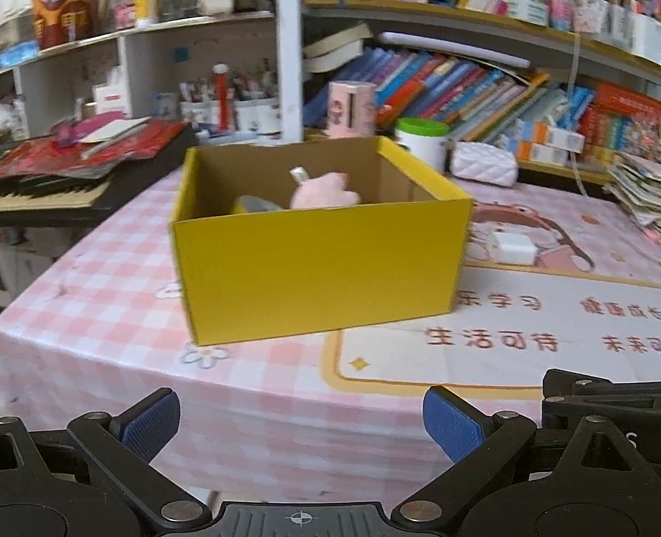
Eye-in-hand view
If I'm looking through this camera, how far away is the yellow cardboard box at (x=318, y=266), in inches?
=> Looks like 12.4 inches.
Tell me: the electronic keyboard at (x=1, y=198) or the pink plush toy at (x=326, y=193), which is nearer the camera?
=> Looks like the pink plush toy.
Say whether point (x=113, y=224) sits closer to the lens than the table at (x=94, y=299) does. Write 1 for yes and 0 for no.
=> 0
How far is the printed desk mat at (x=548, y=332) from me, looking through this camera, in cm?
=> That's 36.2 centimeters.
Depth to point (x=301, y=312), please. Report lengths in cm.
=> Roughly 33.6 centimeters from the viewpoint.
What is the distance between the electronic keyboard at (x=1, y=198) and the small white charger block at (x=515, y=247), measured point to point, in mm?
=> Looks like 926 millimeters.
